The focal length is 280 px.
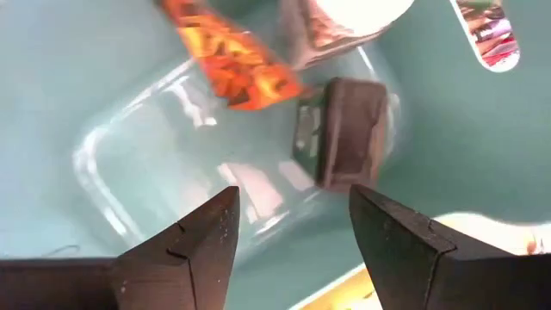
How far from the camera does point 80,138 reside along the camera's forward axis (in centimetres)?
20.1

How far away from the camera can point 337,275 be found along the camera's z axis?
6.39 inches

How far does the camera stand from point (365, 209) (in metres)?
0.09

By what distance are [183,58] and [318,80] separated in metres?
0.10

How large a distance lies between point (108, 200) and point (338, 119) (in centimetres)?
18.3

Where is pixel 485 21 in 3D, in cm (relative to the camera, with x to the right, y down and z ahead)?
(16.3, -10.2, 21.3)

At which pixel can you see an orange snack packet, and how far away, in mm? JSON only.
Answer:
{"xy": [233, 55], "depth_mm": 133}

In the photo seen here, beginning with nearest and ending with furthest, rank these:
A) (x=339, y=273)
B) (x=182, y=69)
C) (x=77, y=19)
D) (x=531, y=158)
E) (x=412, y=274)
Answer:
(x=412, y=274) < (x=77, y=19) < (x=531, y=158) < (x=339, y=273) < (x=182, y=69)

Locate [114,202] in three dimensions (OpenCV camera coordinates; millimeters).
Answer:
(-123, 38, 214)

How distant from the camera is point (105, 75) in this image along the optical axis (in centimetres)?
16.0

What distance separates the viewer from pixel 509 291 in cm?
4.3

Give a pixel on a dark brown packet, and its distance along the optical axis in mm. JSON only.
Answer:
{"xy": [344, 129], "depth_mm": 141}

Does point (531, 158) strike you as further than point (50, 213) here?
No

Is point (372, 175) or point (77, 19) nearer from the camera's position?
point (77, 19)

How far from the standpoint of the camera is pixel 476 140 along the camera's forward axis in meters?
0.16

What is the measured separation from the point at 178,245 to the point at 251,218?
0.17 metres

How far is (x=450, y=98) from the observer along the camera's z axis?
0.17 m

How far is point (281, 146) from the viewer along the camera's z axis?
218mm

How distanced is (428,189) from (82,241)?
9.18 inches

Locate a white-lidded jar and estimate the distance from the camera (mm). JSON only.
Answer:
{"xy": [344, 21], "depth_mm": 109}
